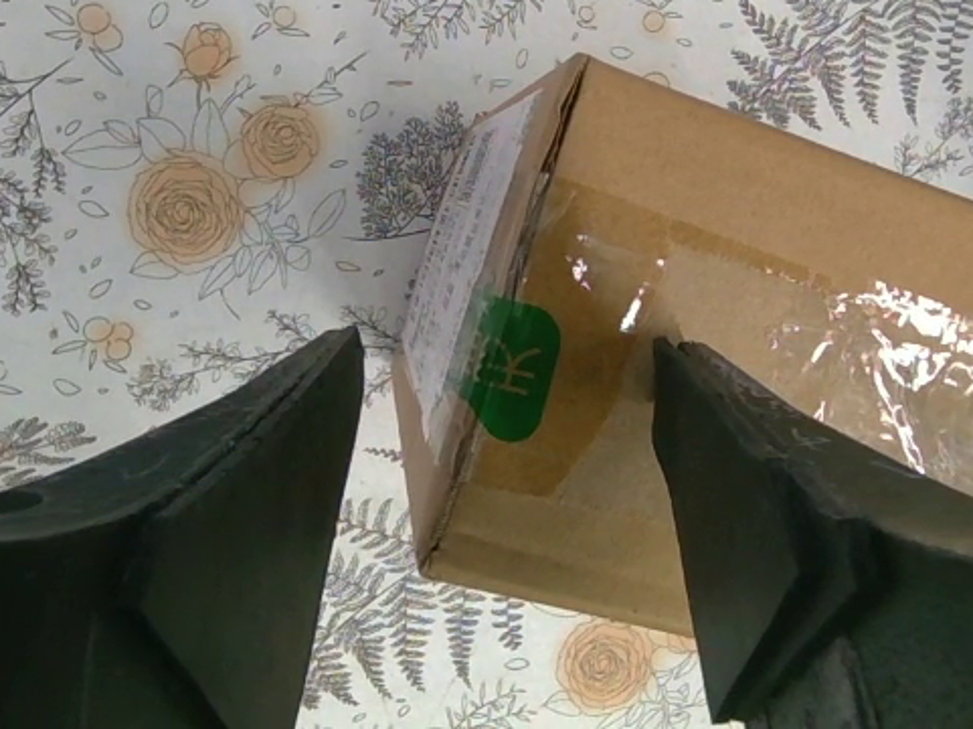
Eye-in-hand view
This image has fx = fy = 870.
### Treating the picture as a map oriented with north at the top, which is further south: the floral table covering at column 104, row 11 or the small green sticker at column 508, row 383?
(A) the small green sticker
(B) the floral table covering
A

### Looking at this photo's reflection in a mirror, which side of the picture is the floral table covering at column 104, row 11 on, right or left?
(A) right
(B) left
A

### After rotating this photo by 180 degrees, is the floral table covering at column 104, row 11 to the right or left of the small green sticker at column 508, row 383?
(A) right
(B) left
A

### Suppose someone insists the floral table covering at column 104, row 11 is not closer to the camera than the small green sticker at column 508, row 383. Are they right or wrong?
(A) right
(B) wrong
A

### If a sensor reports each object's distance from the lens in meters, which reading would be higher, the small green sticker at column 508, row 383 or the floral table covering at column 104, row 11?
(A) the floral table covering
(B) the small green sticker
A

